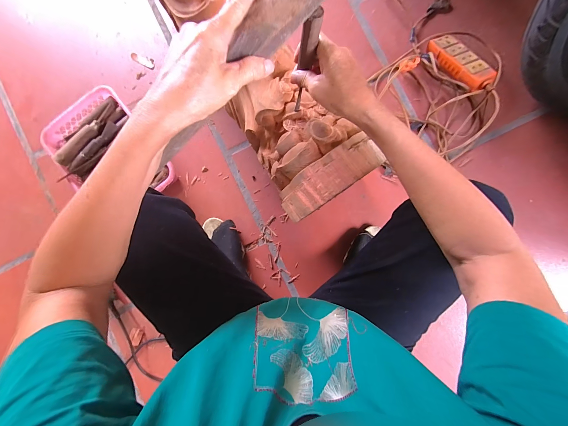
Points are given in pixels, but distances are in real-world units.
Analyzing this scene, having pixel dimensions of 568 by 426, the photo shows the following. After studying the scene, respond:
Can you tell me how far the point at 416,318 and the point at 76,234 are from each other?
45.5cm

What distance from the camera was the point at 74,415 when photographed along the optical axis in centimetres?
17.1

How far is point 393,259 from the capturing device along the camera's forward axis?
37.5cm

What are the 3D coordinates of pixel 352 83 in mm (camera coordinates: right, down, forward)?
(82, -154, 296)

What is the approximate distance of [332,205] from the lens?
2.266 feet

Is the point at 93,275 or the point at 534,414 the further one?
the point at 93,275

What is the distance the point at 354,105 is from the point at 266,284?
0.528 meters

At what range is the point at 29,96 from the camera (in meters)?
0.749

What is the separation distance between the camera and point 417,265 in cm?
35.0

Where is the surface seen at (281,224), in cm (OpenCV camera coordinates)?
(-0.7, 3.3, 70.1)

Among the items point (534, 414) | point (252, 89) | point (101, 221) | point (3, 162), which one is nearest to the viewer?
point (534, 414)

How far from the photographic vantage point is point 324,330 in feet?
0.992

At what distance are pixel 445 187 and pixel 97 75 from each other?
0.937 meters

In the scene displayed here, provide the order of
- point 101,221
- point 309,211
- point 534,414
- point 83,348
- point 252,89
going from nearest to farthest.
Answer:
1. point 534,414
2. point 83,348
3. point 101,221
4. point 309,211
5. point 252,89

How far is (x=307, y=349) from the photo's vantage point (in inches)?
12.01

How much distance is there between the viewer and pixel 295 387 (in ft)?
0.863

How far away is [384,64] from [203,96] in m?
0.663

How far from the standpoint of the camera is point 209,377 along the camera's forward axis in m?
0.233

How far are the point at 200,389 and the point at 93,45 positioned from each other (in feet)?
3.181

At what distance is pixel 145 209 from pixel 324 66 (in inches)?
11.43

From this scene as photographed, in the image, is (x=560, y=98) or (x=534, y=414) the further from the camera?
(x=560, y=98)

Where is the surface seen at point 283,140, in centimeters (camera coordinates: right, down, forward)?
(0.0, -12.6, 43.0)

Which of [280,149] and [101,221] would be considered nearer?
[101,221]
